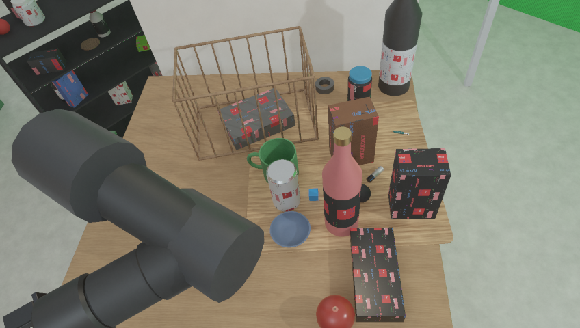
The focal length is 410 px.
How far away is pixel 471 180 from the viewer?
203.5 cm

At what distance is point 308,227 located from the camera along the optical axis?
0.911 metres

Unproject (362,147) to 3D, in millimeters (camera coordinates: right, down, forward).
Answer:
(170, -38, 973)

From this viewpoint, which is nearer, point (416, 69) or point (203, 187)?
point (203, 187)

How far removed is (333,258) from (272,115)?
16.54 inches

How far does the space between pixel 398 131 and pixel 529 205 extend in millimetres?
1223

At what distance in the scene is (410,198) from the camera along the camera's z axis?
85.5 centimetres

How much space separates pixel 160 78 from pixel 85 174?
37.13 inches

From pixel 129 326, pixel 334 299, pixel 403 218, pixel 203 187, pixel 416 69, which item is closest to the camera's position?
pixel 334 299

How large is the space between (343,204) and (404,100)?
0.477 meters

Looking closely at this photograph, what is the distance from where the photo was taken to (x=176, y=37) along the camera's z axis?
4.329ft

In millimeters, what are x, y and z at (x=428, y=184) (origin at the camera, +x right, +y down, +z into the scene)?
(273, 41, 813)

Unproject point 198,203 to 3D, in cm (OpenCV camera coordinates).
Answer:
(-11.0, 4.7, 49.5)

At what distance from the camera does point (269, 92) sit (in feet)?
3.783

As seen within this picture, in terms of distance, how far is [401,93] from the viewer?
1161 mm

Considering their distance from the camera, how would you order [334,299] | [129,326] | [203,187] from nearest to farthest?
1. [334,299]
2. [129,326]
3. [203,187]

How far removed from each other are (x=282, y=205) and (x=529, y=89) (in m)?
2.068

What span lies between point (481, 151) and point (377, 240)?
1.529m

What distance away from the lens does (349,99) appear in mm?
1102

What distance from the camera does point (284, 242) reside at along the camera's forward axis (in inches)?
35.79

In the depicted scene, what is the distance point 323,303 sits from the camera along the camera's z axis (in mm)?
767

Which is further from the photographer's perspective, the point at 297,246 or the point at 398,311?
the point at 297,246
